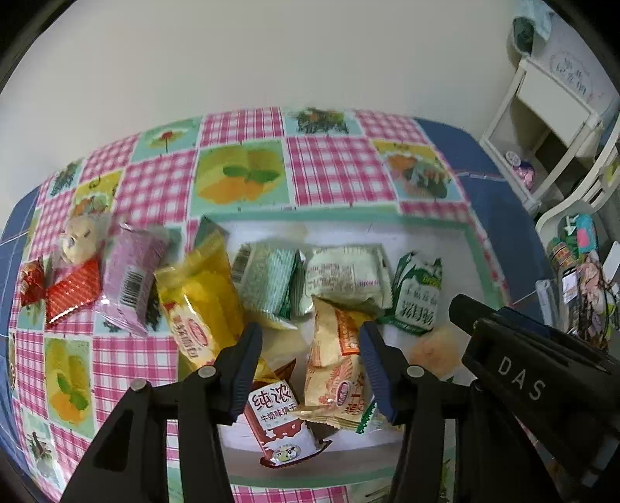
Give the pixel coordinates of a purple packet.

(128,279)

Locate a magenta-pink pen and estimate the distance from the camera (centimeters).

I can't find the magenta-pink pen in this picture.

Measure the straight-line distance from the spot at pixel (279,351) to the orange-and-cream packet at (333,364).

approx 5 centimetres

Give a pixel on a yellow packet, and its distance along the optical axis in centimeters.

(201,306), 13 centimetres

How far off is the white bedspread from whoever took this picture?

The camera can't see the white bedspread from here.

